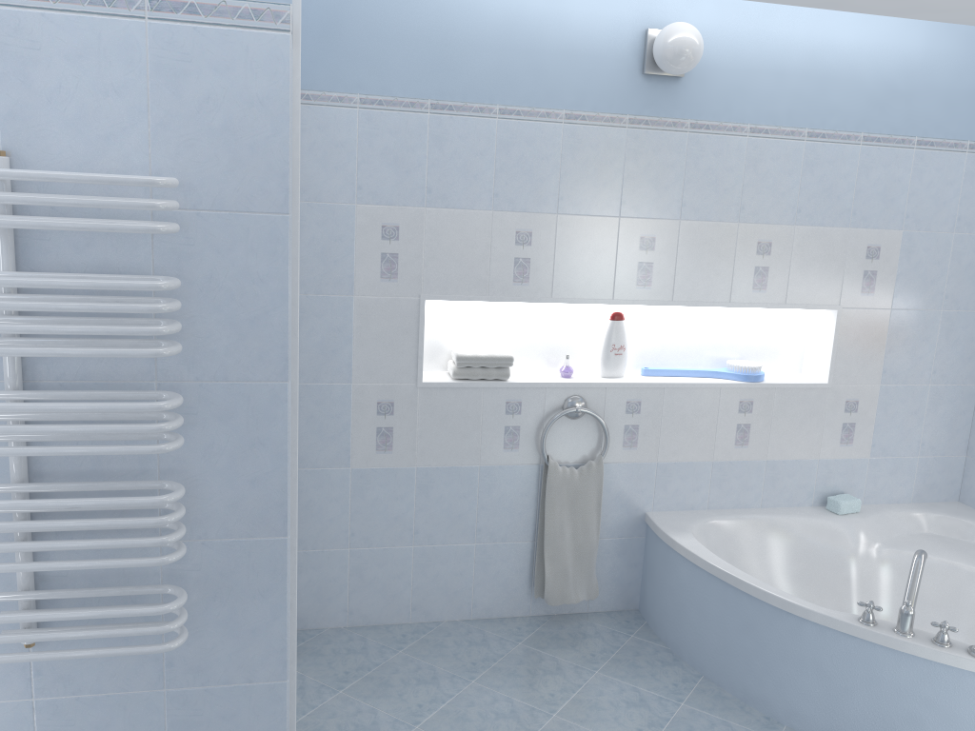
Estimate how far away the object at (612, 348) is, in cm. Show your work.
Edges: (614, 312), (614, 378)
Actual span ≈ 27.4 cm
Apparent span = 378 - 312 = 66 px
Focal length ≈ 840 px
Depth = focal length * actual span / apparent span = 840 * 27.4 / 66 = 348.7 cm
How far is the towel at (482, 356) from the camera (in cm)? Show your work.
Edges: (450, 356), (513, 357)
Actual span ≈ 25.1 cm
Apparent span = sqrt((513 - 450)^2 + (357 - 356)^2) = 63 px
Depth = focal length * actual span / apparent span = 840 * 25.1 / 63 = 334.7 cm
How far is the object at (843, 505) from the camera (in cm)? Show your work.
Edges: (826, 504), (861, 504)
Actual span ≈ 15.5 cm
Apparent span = 861 - 826 = 35 px
Depth = focal length * actual span / apparent span = 840 * 15.5 / 35 = 372.0 cm
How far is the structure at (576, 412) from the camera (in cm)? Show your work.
Edges: (577, 395), (545, 467)
Actual span ≈ 31.7 cm
Apparent span = sqrt((577 - 545)^2 + (467 - 395)^2) = 79 px
Depth = focal length * actual span / apparent span = 840 * 31.7 / 79 = 337.1 cm
